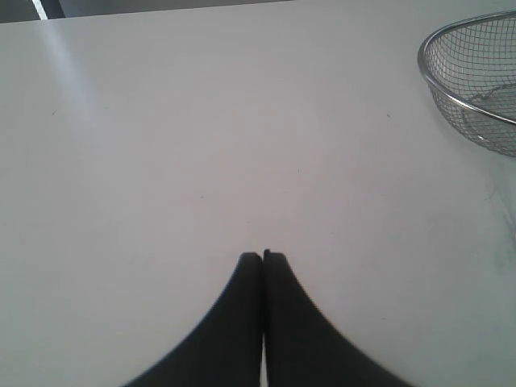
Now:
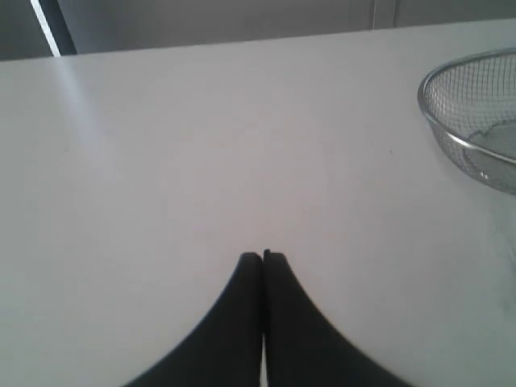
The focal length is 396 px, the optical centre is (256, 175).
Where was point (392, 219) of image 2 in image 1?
[389, 183]
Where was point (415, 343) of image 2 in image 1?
[410, 302]
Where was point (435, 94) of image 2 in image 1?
[436, 57]
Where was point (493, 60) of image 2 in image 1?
[496, 23]
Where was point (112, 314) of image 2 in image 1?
[107, 277]
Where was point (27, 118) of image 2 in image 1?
[15, 83]
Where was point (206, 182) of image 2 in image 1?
[201, 147]
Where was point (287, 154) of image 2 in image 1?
[283, 119]
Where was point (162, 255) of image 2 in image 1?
[156, 220]
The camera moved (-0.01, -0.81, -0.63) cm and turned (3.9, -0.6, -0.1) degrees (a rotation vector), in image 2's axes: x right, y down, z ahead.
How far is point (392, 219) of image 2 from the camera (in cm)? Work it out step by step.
In image 1: (389, 183)
Lens distortion: small
With the camera's turn undone = (389, 183) rotated by (-3.9, 0.6, 0.1) degrees = (394, 210)
Shift in y = 210 - 219 = -9 px, too small to triangulate
Depth: about 33.1 cm
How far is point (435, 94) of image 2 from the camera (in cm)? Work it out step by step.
In image 1: (436, 57)
Lens distortion: small
With the camera's turn undone = (436, 57) rotated by (-3.9, 0.6, 0.1) degrees = (438, 86)
Shift in y = 86 - 94 = -8 px, too small to triangulate
Depth: about 42.9 cm
